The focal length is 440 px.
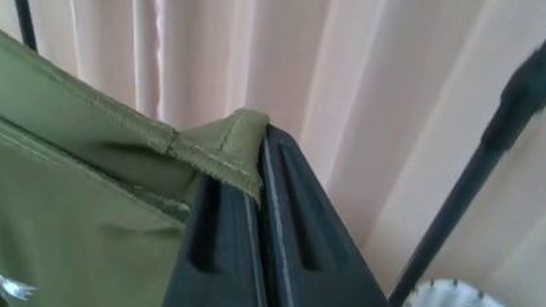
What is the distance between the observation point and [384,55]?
0.622 meters

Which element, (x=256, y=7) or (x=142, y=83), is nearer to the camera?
(x=256, y=7)

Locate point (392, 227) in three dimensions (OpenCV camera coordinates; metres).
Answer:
(0.203, 0.127, 0.777)

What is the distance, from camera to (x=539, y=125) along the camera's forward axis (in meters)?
0.585

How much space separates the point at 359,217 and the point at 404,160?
0.163 meters

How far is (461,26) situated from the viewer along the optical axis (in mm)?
550

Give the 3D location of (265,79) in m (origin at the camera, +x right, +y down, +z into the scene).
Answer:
(-0.014, -0.119, 0.713)

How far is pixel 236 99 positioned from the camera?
78.2 cm

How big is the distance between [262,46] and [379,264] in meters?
0.463

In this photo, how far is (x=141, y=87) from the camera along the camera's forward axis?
0.845m

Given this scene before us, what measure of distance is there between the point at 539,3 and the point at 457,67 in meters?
0.107

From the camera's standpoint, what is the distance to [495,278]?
0.743 m

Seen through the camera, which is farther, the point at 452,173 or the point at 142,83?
the point at 142,83

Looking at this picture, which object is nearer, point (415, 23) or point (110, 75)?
point (415, 23)

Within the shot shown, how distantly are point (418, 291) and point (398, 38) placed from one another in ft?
1.219

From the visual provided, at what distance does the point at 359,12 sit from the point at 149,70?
0.414 metres

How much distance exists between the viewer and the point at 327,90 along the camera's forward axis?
2.251ft

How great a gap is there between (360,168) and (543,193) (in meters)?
0.250

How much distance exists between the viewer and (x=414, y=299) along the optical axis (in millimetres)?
689

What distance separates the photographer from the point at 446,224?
49.4 centimetres

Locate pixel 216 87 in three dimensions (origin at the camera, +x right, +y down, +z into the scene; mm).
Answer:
(-102, -116, 770)
